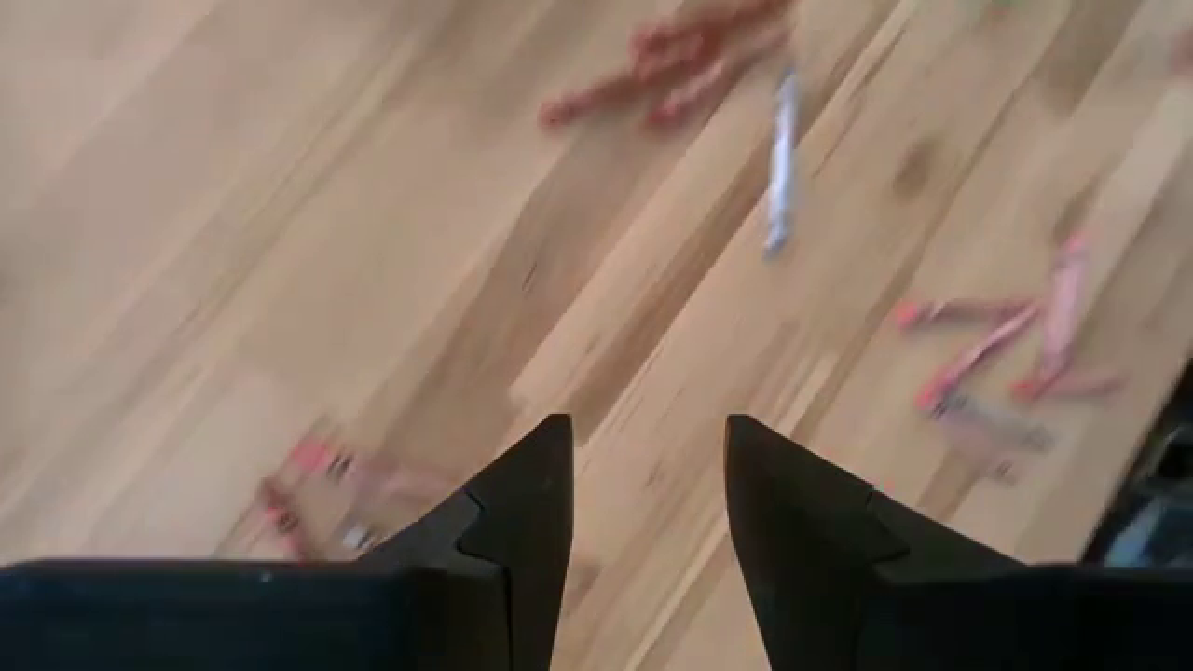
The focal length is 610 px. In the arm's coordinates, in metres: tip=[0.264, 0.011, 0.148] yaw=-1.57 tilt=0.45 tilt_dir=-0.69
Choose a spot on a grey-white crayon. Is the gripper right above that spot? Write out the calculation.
Grey-white crayon: at (780, 192)
Where the gripper would land: (516, 382)
Error right in the image: about 0.129 m
Error up in the image: about 0.091 m
Image right, in the arm's axes = (cos(yaw), sin(yaw)) = (cos(-1.57), sin(-1.57)) = (0.001, -1.000)
Image up, in the arm's axes = (-sin(yaw), cos(yaw)) = (1.000, 0.001)
Move = error right * image right + error up * image up = 0.129 * (0.001, -1.000) + 0.091 * (1.000, 0.001) = (0.091, -0.129) m
Goal = tip + move = (0.264, 0.011) + (0.091, -0.129) = (0.355, -0.118) m
Length of the move = sqrt(0.091^2 + (-0.129)^2) = 0.158 m
Lined up (within 0.02 m)? 0.158 >= 0.02, so no
